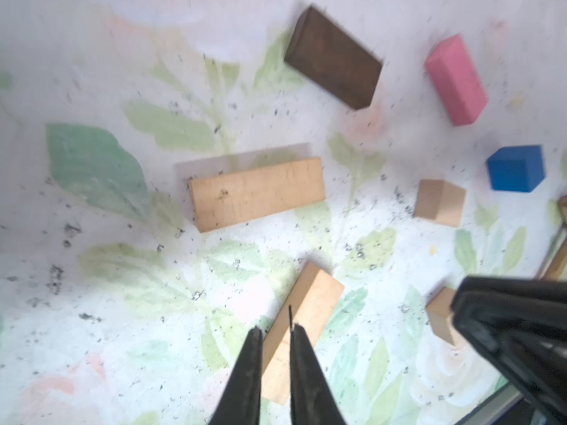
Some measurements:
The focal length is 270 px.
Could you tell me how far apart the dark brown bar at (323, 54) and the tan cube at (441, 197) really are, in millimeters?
130
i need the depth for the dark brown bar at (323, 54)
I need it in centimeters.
15.2
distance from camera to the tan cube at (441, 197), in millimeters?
196
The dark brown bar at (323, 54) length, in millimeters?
60
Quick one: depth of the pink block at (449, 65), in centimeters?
19.8
